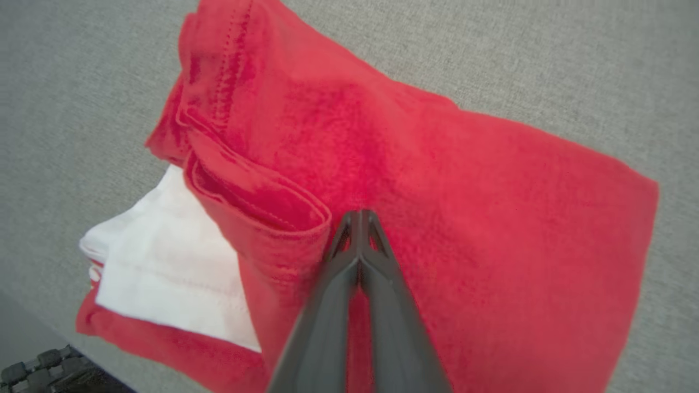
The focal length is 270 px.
Of the two, the spot at pixel (588,56) and the spot at pixel (183,243), which one is farther back? Format: JSON
=> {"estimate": "spot at pixel (588,56)"}
Of the two, the spot at pixel (217,302) and the spot at pixel (84,65), which one is farther back? Format: JSON
=> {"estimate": "spot at pixel (84,65)"}
Of the two, the spot at pixel (117,15) and the spot at pixel (621,71), which one is farther back? Format: JSON
=> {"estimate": "spot at pixel (117,15)"}
Can you estimate how far the spot at pixel (121,117) is from the spot at pixel (588,56)? Use mm. Roughly is fine. Format: JSON
=> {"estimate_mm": 269}
Depth of the spot at pixel (121,117) from the viewer? Use mm. Roughly is fine. Format: JSON
=> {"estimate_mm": 152}
how far is it the spot at pixel (621,71) to the spot at pixel (117,15)
Use mm. Roughly is fine. Format: JSON
=> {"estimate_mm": 310}
Next, the distance between the spot at pixel (183,243) and the spot at pixel (217,302). Use mm. Roughly is fine. Format: JSON
=> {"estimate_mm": 30}
